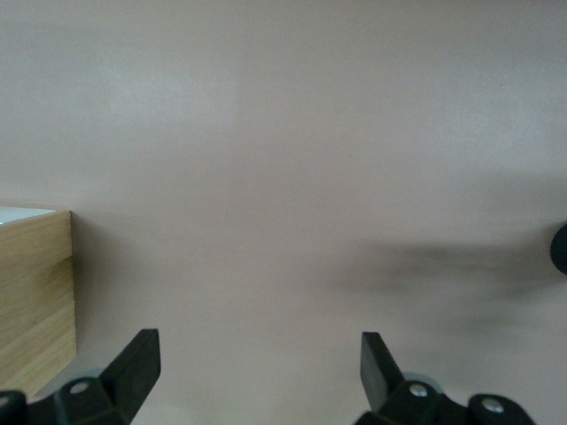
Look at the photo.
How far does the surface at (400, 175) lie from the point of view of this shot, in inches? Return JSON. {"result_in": 20.2}
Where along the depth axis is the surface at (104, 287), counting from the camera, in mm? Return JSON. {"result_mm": 559}
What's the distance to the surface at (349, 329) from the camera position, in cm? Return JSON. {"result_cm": 55.6}
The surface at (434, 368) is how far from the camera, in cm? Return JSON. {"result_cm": 56.2}
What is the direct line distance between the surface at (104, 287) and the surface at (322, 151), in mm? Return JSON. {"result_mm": 414}
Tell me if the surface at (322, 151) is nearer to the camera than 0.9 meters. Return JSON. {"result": true}
